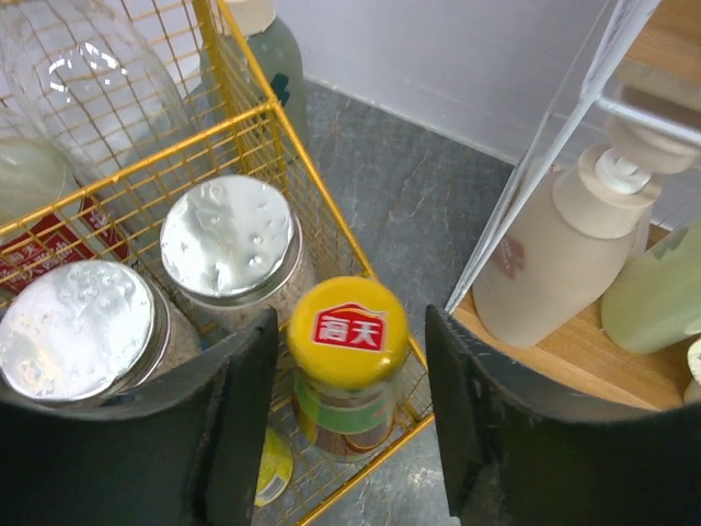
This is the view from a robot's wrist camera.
Check whether the width of the jar at (348, 328) is under 2 in.
=> yes
How far does the bottle at (651, 306) lie from the point of view of this shot?
=> 11.8 in from the camera.
Give me the range from the camera to the jar at (348, 328).
=> Close to 4.8 in.
